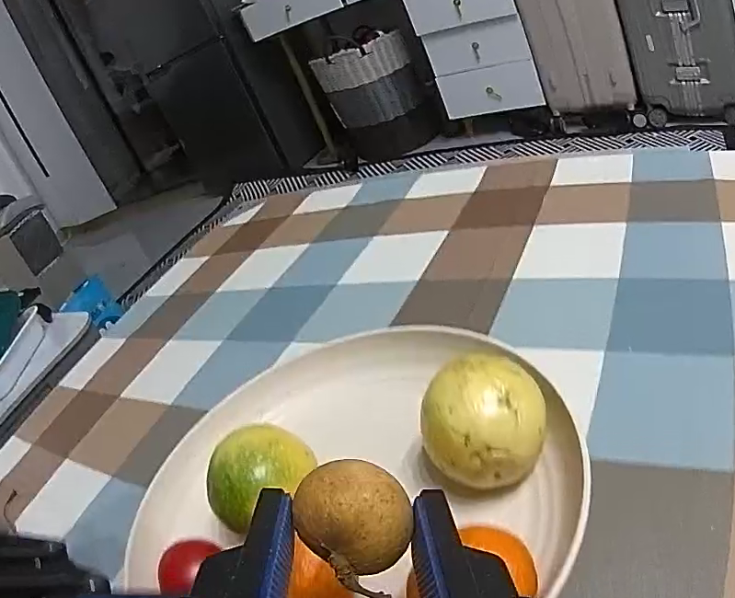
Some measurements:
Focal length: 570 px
How much more distant from the viewpoint is the surface at column 196, row 208 than the surface at column 233, row 571?
Answer:
approximately 96.1 in
Of the surface at column 454, row 177 and the surface at column 637, row 273, which lies nearer to the camera?
Answer:
the surface at column 637, row 273
Tell me the distance between the camera and the surface at column 75, row 109.
Answer:
approximately 105.4 in
From this vantage point, how far off is the surface at column 17, row 485?
Answer:
approximately 13.5 in
